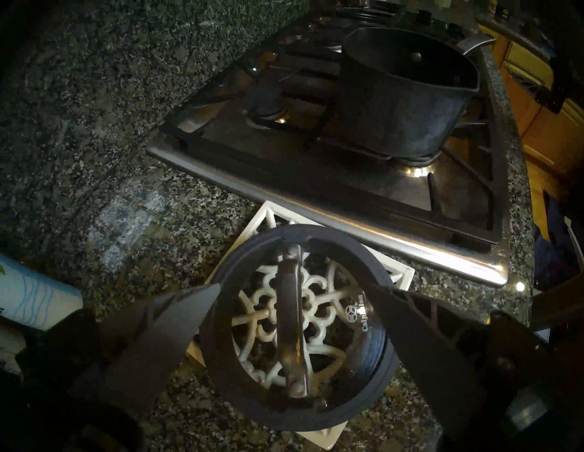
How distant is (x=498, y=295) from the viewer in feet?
0.647

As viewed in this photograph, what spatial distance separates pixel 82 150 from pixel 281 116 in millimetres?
305

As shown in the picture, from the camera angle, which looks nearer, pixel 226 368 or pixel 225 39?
pixel 226 368

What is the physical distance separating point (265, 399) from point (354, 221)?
0.616 ft

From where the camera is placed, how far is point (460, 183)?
0.842 ft

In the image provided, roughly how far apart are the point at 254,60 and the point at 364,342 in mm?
495

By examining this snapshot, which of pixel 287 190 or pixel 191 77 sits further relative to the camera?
pixel 191 77

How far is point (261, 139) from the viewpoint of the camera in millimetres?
296

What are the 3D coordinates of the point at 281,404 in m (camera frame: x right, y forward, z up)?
(-0.006, 0.133, -0.118)

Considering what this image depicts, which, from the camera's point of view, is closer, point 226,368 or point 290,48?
point 226,368

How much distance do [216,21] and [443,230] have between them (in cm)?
55.1

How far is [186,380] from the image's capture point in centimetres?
18.5

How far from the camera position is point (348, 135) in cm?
26.2

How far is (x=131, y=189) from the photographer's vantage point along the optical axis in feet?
1.007

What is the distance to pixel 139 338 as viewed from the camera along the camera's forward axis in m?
0.061

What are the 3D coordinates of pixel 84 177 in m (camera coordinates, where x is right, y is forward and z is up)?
(-0.322, 0.293, 0.077)

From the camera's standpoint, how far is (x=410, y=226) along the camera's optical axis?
0.767 ft

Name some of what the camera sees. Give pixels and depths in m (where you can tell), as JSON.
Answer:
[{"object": "pot lid", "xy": [298, 328]}, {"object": "stove", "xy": [372, 238], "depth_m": 0.237}, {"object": "white lattice trivet", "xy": [400, 276], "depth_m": 0.201}]
